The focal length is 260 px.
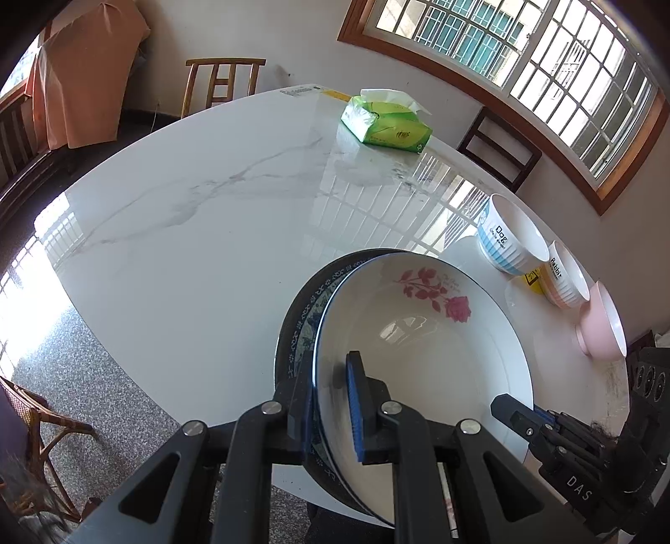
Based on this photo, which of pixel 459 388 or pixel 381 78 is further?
pixel 381 78

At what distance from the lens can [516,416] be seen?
0.120m

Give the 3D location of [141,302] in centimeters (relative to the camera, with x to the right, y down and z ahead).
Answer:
(-13.5, 0.9, 14.7)

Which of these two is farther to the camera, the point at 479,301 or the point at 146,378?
the point at 479,301

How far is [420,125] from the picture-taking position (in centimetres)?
34.5

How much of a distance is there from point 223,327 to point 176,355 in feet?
0.125

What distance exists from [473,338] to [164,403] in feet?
0.698

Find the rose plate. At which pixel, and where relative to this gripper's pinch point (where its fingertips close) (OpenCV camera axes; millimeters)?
(423, 368), offset (58, 14, 17)

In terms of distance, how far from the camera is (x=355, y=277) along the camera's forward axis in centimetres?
13.9

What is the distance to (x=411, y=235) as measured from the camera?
0.259 meters

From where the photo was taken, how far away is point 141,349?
0.431 ft

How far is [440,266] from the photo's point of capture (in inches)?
6.60

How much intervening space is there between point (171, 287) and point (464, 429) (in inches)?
7.44

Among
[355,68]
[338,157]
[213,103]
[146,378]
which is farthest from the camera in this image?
[213,103]

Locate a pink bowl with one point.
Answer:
(602, 322)

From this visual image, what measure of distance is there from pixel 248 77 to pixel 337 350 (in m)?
1.380

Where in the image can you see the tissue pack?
(385,125)

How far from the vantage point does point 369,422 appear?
70 mm

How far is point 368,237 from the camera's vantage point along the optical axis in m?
0.238

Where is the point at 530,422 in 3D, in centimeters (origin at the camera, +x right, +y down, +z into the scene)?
(12.7, 8.4, 10.9)
